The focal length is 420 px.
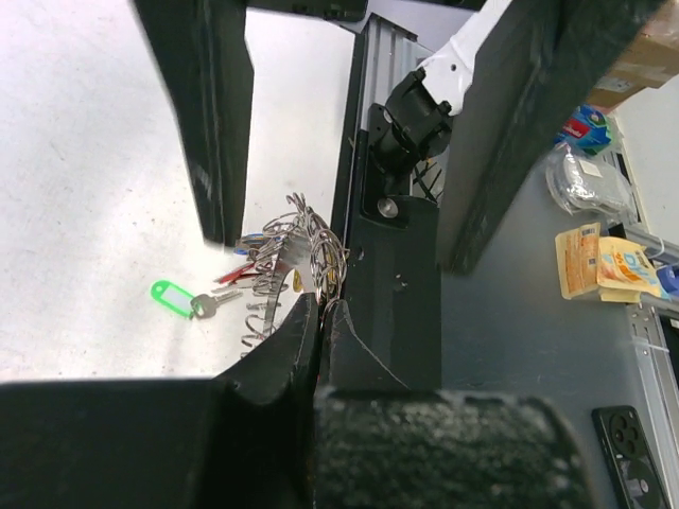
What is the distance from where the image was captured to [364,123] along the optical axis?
0.610m

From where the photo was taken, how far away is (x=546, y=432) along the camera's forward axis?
31 mm

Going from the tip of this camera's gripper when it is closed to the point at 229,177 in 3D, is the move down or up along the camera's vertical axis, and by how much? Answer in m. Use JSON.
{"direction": "up", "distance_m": 0.038}

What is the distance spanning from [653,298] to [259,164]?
2.178 ft

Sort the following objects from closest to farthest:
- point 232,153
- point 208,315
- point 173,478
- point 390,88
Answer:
point 173,478
point 232,153
point 208,315
point 390,88

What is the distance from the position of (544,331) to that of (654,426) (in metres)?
0.223

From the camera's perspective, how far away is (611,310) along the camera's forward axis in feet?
2.205

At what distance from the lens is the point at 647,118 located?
7.559 feet

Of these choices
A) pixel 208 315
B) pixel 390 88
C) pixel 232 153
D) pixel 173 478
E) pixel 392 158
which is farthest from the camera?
pixel 390 88

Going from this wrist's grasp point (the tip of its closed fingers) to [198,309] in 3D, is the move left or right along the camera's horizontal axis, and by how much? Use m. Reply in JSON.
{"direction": "left", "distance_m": 0.131}

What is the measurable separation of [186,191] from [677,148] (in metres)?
2.573

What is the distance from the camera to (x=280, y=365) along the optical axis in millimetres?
86

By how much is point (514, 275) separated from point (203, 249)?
438 millimetres

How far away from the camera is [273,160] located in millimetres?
517

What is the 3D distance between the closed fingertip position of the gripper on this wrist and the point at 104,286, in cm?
31.6

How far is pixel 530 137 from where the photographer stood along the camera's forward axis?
9.3cm

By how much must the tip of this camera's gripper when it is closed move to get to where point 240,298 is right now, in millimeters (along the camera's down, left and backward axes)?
(24, 96, -283)

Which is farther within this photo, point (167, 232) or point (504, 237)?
point (504, 237)

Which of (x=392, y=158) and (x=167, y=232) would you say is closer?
(x=167, y=232)

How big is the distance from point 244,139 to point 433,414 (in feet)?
0.335

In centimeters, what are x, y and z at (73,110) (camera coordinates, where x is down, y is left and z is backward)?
(-15.8, 28.0, -43.8)

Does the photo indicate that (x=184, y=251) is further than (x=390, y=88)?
No

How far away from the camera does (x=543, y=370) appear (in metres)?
0.564

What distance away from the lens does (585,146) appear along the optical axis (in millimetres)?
739

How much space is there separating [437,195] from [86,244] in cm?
44.8

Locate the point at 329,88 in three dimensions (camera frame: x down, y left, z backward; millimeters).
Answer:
(-249, 12, -607)

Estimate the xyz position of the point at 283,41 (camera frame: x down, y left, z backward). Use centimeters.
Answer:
(-31.9, 7.9, -60.8)
